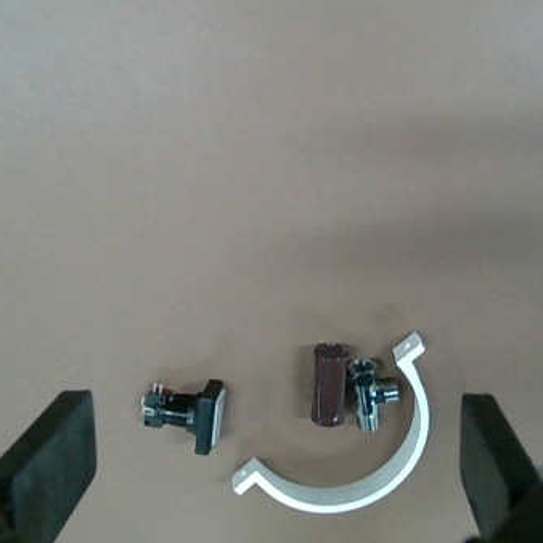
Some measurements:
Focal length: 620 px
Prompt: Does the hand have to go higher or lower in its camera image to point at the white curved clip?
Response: Down.

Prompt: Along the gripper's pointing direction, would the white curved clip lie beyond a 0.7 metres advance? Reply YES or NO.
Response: NO.

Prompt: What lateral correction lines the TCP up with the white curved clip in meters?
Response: 0.035 metres to the right.

